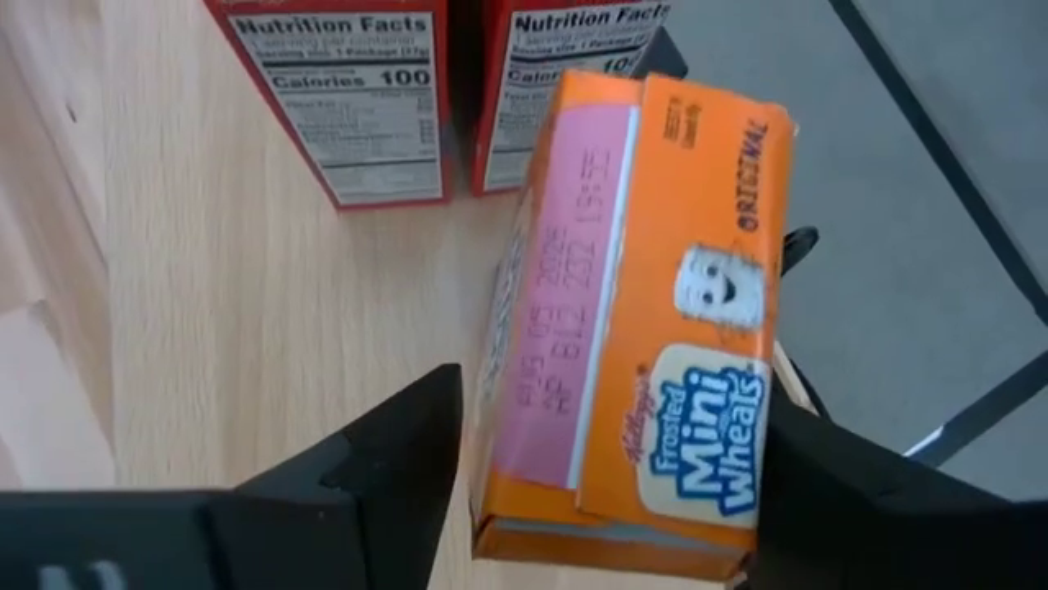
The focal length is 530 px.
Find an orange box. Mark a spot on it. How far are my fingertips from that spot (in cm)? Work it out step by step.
Where the fingertips would meet: pixel (578, 387), depth: about 10.9 cm
Orange box: pixel (542, 312), depth: about 7.4 cm
Forward = object depth - fingertip depth = 7.4 - 10.9 = -3.5 cm
Right of the fingertips: about -0.8 cm
Down from the fingertips: about -1.6 cm
Straight-line distance = sqrt(forward^2 + right^2 + down^2) = sqrt((-3.5)^2 + (-0.8)^2 + (-1.6)^2) = 3.9 cm
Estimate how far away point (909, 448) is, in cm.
130.0
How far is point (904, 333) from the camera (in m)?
1.364
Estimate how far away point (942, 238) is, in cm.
144.9
